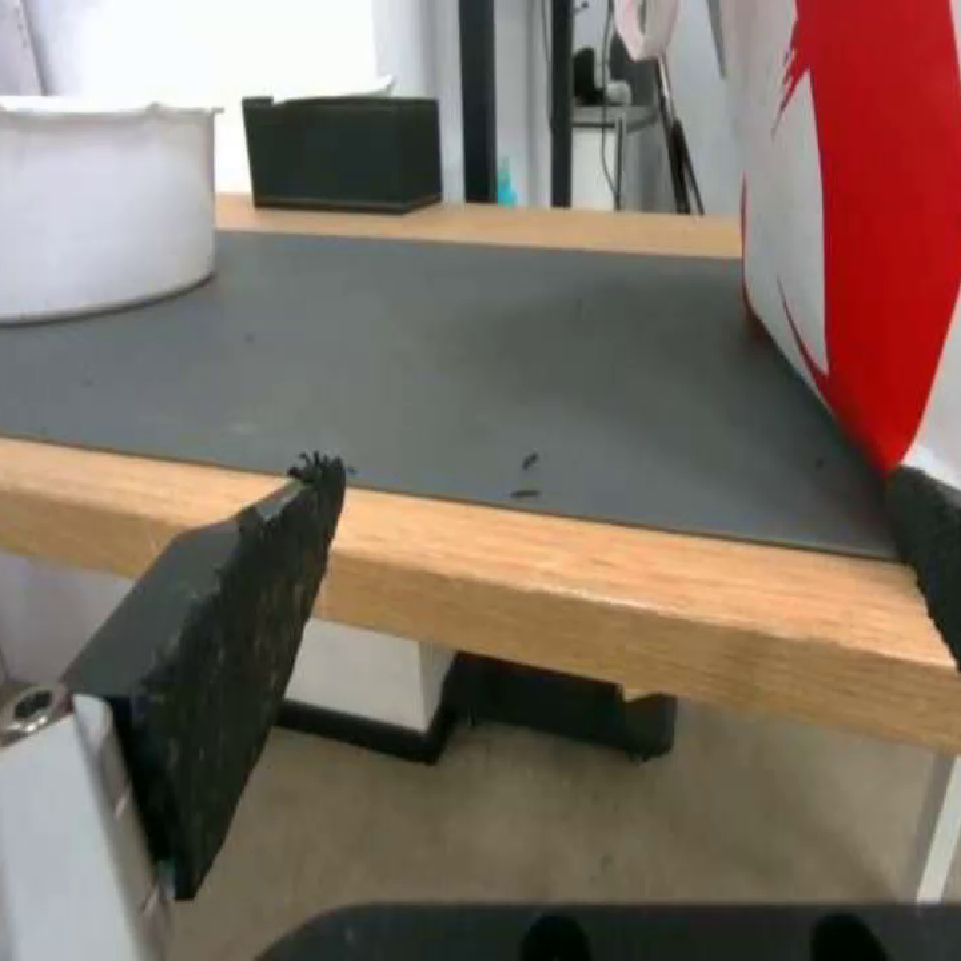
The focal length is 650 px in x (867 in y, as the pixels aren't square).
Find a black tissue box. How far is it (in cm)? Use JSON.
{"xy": [323, 151], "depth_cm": 75.2}
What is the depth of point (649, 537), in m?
0.230
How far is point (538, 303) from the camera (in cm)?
46.7
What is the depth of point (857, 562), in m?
0.216
